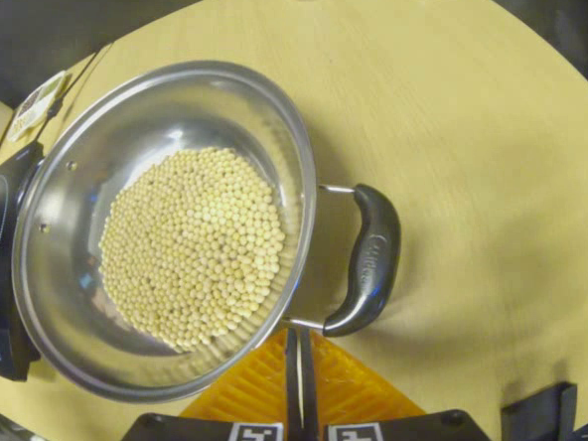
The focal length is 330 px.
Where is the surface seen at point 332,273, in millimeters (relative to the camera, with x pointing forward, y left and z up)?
(215, -26, -41)

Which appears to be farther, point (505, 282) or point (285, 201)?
point (285, 201)

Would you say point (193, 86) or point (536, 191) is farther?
point (193, 86)

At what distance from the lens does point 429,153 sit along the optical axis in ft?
0.751

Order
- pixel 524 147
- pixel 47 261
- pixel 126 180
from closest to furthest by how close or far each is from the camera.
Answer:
pixel 524 147, pixel 47 261, pixel 126 180

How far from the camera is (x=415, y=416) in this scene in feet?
0.221

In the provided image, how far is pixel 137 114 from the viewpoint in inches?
10.16

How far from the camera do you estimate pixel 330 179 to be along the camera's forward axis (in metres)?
0.242

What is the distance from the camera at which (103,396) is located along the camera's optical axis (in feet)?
0.497

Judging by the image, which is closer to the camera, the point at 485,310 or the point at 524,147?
the point at 485,310

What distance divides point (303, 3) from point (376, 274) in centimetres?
42.8

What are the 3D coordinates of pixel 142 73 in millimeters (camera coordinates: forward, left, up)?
(381, 222, 241)

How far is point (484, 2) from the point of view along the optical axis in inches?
11.03

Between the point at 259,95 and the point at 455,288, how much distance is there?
0.199 meters

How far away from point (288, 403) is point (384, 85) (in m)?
0.285

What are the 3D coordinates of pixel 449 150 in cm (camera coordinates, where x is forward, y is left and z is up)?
(22.5, -12.3, 6.2)

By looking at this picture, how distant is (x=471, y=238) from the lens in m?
0.199

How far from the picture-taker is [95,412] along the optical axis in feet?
0.712

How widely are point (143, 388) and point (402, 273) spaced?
193 millimetres

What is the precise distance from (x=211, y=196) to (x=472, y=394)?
265 mm

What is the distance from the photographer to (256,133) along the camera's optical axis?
0.778 ft

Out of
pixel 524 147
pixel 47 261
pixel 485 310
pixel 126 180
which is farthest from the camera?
pixel 126 180

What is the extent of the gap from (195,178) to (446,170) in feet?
0.686
